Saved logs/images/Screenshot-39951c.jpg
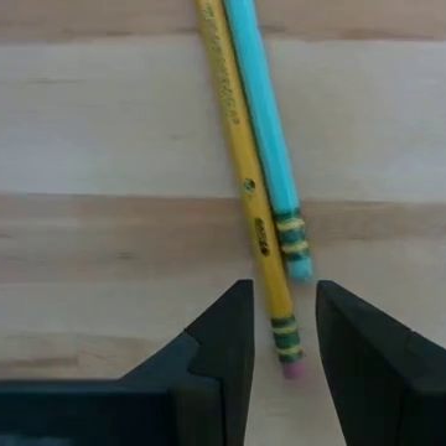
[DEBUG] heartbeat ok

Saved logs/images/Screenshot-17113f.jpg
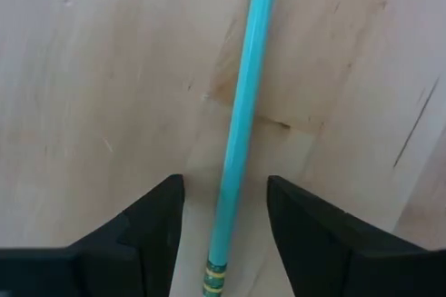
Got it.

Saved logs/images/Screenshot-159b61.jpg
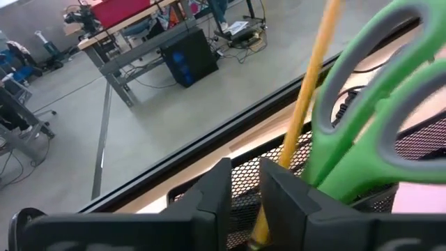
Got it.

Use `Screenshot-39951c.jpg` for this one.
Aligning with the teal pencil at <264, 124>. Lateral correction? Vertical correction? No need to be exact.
That's 0 in to the left and 2 in up.
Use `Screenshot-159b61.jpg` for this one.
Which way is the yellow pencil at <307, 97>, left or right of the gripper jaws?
It's right for the yellow pencil at <307, 97>.
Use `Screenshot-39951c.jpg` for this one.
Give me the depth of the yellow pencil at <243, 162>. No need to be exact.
It's 4 in away.
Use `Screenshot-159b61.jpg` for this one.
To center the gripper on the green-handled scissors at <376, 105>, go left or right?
I'd say right.
